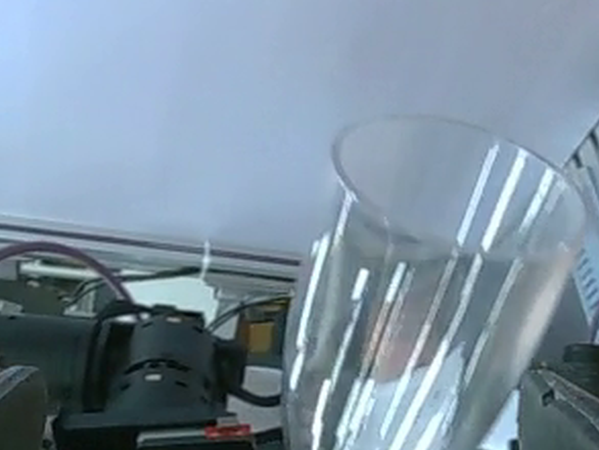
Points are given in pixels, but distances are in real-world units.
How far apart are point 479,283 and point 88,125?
0.637m

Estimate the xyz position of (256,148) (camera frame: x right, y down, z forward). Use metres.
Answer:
(-0.040, -0.071, 0.764)

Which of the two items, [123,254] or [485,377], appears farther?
[123,254]

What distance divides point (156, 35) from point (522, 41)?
30.6 centimetres

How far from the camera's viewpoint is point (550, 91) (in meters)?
0.729

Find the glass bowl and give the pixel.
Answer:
[422, 313]

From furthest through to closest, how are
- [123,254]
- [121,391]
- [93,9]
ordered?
[123,254]
[93,9]
[121,391]

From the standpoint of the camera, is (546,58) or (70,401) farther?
(546,58)

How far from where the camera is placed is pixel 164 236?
33.82 inches

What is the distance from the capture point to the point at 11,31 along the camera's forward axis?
0.649 m

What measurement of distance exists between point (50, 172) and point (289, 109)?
241mm

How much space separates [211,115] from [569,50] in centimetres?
31.8

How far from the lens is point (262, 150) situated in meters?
0.767

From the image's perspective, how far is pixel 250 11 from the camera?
645mm

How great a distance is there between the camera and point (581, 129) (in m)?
0.770

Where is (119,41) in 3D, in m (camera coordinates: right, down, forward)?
(-0.146, -0.148, 0.661)

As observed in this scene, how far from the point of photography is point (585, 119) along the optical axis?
29.91 inches

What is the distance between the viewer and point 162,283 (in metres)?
0.876
